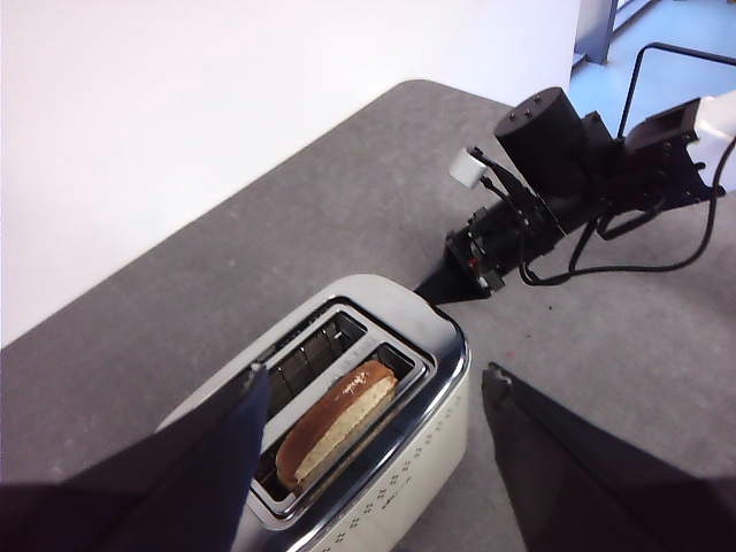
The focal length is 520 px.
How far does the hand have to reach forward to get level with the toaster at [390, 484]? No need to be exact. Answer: Approx. 7 in.
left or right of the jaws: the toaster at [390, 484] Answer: Right for the toaster at [390, 484].
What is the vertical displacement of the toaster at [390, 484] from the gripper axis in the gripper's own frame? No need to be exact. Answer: Should be 8 in down.
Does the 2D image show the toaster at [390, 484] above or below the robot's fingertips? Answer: In the 2D image, the toaster at [390, 484] is below the robot's fingertips.
